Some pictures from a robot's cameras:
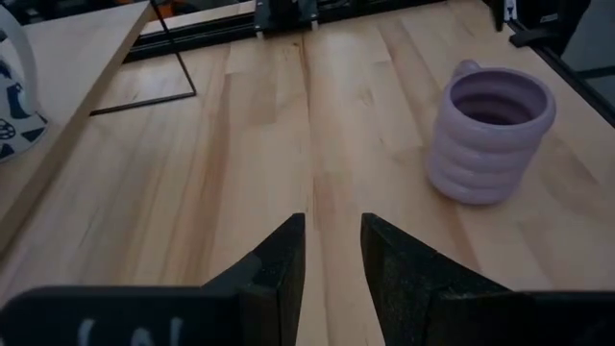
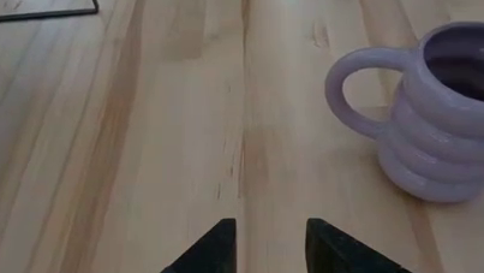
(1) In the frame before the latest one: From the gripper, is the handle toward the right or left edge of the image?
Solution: Left
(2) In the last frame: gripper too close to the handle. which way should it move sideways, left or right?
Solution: Left
